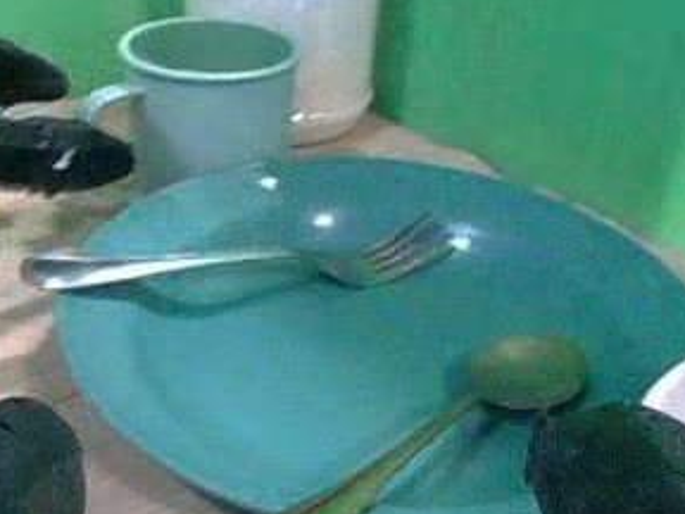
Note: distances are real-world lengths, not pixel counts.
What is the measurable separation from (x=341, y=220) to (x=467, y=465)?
0.484ft

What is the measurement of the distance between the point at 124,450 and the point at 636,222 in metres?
0.271

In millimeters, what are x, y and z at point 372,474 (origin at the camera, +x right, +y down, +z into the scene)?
(8, 61, 266)

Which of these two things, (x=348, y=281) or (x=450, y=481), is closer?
(x=450, y=481)

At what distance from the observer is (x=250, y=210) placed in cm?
41.0

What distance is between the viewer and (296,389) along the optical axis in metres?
0.339

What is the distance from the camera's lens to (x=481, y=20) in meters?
0.512

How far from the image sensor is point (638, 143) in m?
0.459

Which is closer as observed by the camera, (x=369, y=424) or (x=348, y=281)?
(x=369, y=424)

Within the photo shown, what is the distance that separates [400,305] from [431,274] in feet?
0.087

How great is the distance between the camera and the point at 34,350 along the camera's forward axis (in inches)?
14.29

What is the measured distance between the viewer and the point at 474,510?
0.269 metres

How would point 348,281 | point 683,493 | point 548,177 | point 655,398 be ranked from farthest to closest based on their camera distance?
point 548,177 → point 348,281 → point 655,398 → point 683,493

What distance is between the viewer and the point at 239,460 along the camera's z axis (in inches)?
11.64

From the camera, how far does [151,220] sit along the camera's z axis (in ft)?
1.274

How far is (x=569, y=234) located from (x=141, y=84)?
189mm

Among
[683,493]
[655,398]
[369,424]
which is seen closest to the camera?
[683,493]

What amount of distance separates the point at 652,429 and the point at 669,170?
384 millimetres

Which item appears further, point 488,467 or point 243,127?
point 243,127

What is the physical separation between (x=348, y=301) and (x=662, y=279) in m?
0.117

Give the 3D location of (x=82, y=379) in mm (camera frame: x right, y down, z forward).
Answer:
(-83, 39, 298)

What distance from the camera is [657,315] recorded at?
35.7cm

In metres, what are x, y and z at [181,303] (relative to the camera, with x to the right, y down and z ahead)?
(-0.062, 0.018, 0.366)
